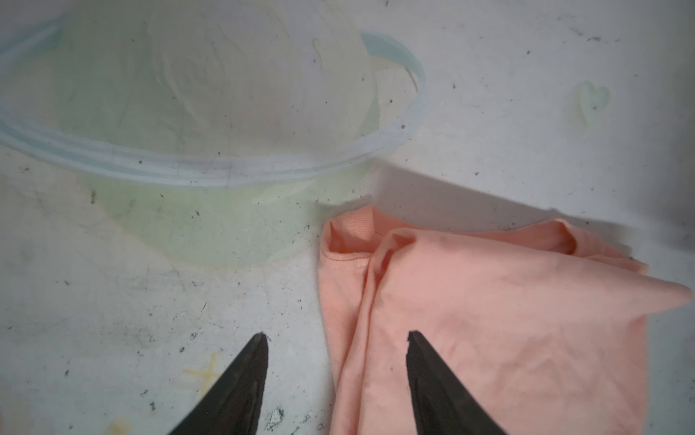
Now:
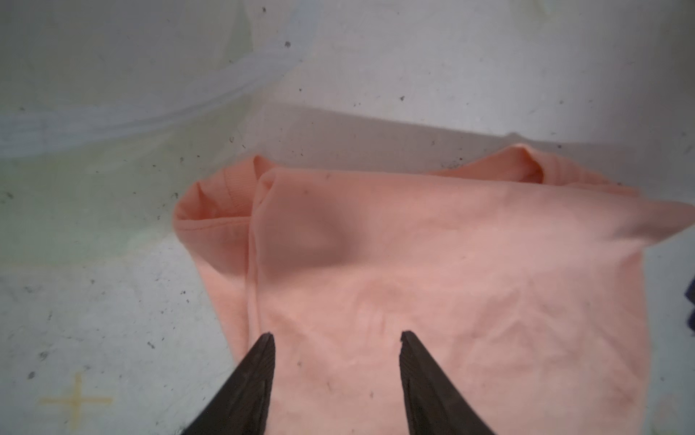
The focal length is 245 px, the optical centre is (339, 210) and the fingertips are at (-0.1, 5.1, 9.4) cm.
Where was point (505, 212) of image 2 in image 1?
[556, 278]
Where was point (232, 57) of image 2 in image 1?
[364, 132]
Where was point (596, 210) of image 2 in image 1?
[620, 284]
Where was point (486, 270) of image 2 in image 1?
[532, 319]
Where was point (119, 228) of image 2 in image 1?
[265, 246]
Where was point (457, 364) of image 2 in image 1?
[500, 386]
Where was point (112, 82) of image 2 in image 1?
[280, 141]
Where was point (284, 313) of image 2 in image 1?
[386, 329]
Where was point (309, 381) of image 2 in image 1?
[396, 383]
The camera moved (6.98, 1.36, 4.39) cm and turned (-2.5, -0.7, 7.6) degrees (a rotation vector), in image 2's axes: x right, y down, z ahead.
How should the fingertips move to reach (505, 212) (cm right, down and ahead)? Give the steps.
Same point in image 1: (556, 278)
Lens distortion: small
Without the rotation = (556, 278) rotated by (2.5, 0.7, -7.6) degrees = (566, 238)
Disparity in x = 566 - 505 = 61 px
Pixels from centre = 566 - 339 = 227 px
Depth = (focal length × move right - pixels from centre × move ahead) / disparity = (245 × 6.98 - 227 × 4.39) / 61 = (1710.1 - 996.53) / 61 = 713.57 / 61 = 11.7 cm
Right of the camera = (x - centre x) × depth / focal length = (505 - 339) × 11.7 / 245 = 7.9 cm
Down from the camera = (y - centre y) × depth / focal length = (212 - 210) × 11.7 / 245 = 0.1 cm
Offset = (right, down, depth) - fingertips = (7.9, 0.1, 11.7) - (-0.1, 5.1, 9.4) = (8.0, -5.0, 2.3) cm
Is that point where the fingertips would close? no
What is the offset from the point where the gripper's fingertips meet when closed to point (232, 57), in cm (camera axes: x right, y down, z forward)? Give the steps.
Same point in image 1: (364, 132)
Lens distortion: small
Without the rotation = (364, 132) rotated by (2.5, 0.7, -7.6) degrees = (356, 117)
Disparity in x = 356 - 232 = 124 px
Pixels from centre = 356 - 339 = 17 px
Depth = (focal length × move right - pixels from centre × move ahead) / disparity = (245 × 6.98 - 17 × 4.39) / 124 = (1710.1 - 74.63) / 124 = 1635.47 / 124 = 13.2 cm
Right of the camera ≈ -5.7 cm
Down from the camera ≈ -7.7 cm
Offset = (right, down, depth) - fingertips = (-5.7, -7.7, 13.2) - (-0.1, 5.1, 9.4) = (-5.6, -12.8, 3.8) cm
Is that point where the fingertips would close? no
